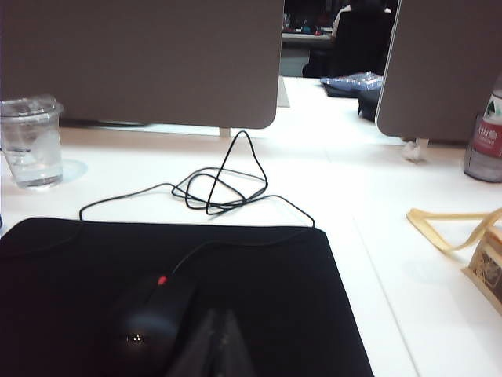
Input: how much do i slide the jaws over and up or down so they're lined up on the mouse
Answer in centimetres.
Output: left by 8, down by 14
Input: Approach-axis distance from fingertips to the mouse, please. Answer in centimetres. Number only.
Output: 10
